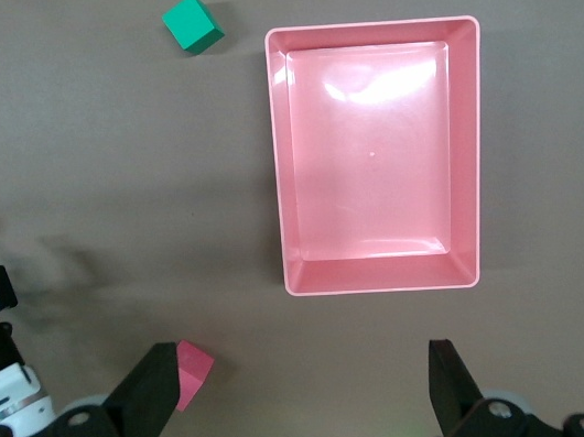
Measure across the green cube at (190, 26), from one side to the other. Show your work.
Physical size ≈ 5.3 cm
Opposite edges: (176, 37), (210, 13)
Apparent size = √((210 − 176)² + (37 − 13)²) = 42 px
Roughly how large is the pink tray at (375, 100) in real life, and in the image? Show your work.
Physical size ≈ 32.3 cm
Opposite edges: (371, 23), (388, 289)
Apparent size = √((388 − 371)² + (289 − 23)²) = 267 px
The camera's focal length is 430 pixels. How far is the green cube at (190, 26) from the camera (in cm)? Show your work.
Depth = focal length × physical size ÷ apparent size = 430 × 5.3 ÷ 42 = 54.3 cm
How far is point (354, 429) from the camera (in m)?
0.68
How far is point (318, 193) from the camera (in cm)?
61.0
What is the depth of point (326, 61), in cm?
57.4
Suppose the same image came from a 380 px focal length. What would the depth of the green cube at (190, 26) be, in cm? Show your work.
Depth = focal length × physical size ÷ apparent size = 380 × 5.3 ÷ 42 = 48.0 cm
